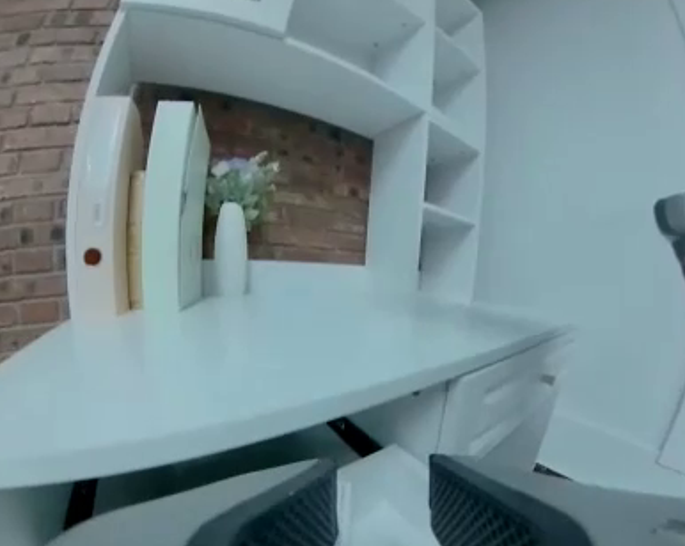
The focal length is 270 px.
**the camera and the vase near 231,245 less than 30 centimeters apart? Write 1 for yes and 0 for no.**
0

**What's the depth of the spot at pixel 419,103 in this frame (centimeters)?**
65.7

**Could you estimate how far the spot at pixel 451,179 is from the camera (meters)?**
0.910

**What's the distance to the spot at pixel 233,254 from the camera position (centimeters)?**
60.1

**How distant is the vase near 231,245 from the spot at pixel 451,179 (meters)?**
0.750

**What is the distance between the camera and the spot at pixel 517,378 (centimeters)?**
30.0

